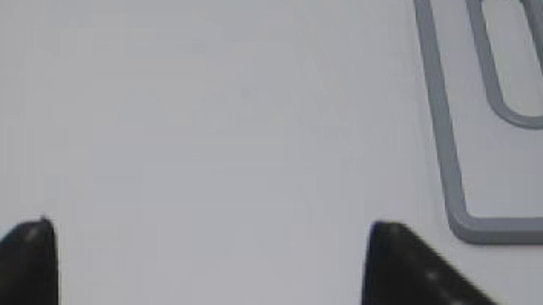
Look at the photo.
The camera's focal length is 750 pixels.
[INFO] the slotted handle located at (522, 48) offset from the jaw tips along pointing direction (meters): 0.29
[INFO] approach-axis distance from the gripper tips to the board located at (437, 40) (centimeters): 30
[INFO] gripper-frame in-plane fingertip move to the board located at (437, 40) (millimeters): 131 to the right, 56 down
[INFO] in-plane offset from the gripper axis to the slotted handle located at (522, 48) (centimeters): 17 to the right, 6 down
